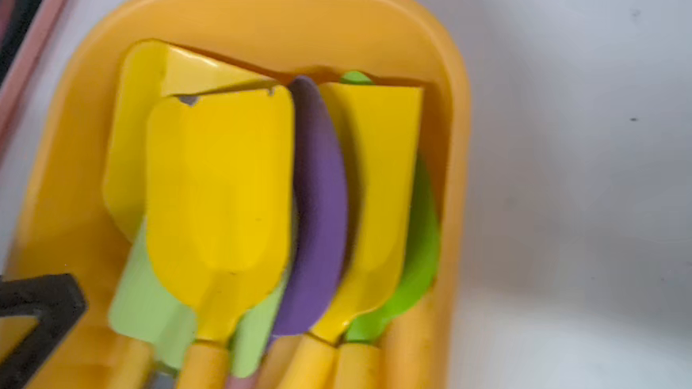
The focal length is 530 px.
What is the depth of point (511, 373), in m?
0.21
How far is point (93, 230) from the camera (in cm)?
22.5
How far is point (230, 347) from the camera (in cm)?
20.7
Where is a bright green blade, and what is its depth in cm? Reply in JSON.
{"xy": [147, 317], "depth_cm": 21.5}
